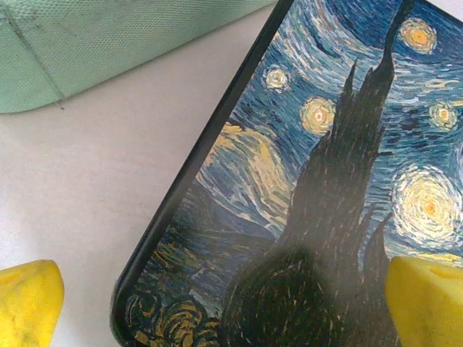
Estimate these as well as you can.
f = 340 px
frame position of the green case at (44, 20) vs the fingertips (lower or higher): Higher.
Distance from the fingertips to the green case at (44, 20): 11.2 cm.
